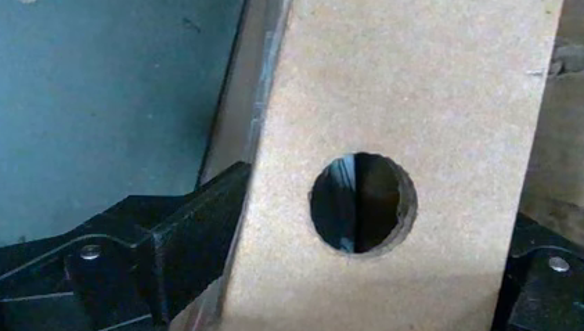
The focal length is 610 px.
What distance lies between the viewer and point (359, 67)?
0.387ft

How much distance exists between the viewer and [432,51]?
0.390ft

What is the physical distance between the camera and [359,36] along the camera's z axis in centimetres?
11.8

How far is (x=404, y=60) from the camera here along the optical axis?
0.389 feet

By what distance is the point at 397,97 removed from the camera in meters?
0.119

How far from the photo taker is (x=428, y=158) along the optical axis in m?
0.120

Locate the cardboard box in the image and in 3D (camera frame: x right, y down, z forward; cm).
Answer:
(407, 92), at (2.3, -1.4, 11.9)
